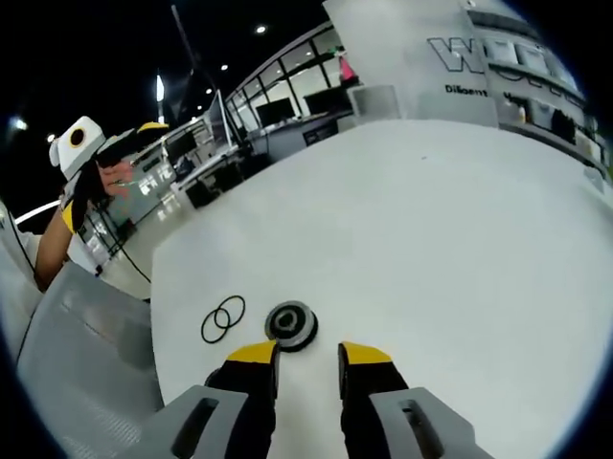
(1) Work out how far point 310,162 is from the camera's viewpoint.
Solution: 0.549 meters
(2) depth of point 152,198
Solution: 3.923 meters
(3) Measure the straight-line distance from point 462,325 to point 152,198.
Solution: 5.712 meters
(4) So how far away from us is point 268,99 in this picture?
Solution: 3.723 meters
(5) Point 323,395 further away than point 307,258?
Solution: No
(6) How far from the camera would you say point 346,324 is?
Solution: 0.155 meters
